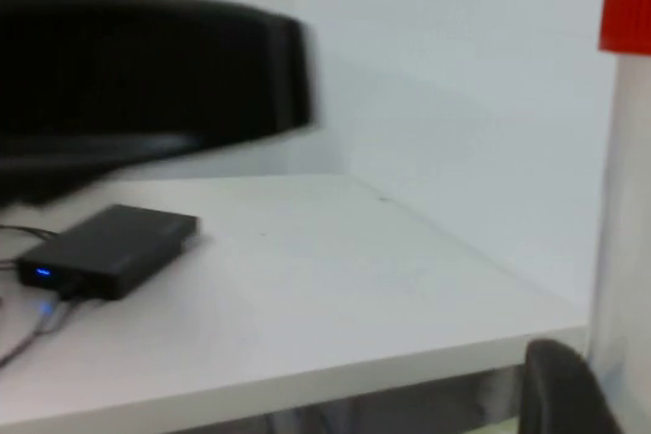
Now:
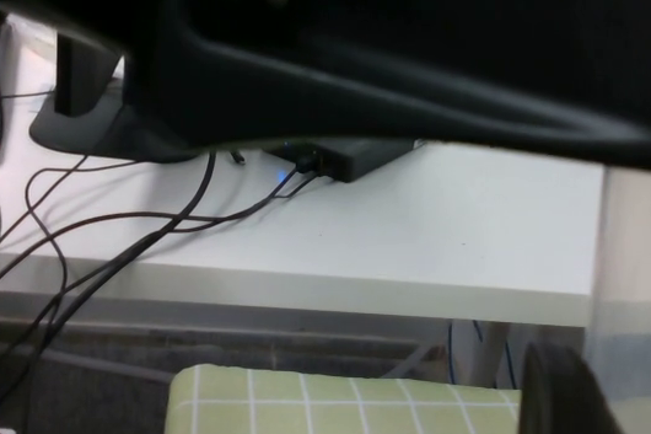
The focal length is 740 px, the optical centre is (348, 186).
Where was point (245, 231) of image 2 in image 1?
[10, 379]
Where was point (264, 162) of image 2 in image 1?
[25, 297]
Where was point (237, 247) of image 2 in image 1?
[2, 399]
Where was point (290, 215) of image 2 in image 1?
[60, 350]
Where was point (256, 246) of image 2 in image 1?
[23, 393]
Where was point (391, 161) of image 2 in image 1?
[163, 268]
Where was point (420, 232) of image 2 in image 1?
[200, 335]
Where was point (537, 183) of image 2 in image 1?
[308, 259]
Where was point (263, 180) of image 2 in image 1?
[25, 317]
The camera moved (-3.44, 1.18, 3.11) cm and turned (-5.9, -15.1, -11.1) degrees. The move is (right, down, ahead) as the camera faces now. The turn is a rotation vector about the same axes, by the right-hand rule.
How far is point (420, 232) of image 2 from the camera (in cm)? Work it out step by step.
In image 1: (200, 335)
Lens distortion: small
Without the rotation = (200, 335) rotated by (5.9, 15.1, 11.1) degrees = (379, 243)
Parallax in x = 379 - 420 = -41 px
Pixels from centre = 379 - 348 = 31 px
Depth = (focal length * move right - pixels from centre * move ahead) / parallax = (740 * (-3.44) - 31 * 3.11) / (-41) = (-2545.6 - 96.41) / (-41) = -2642.01 / (-41) = 64.4 cm
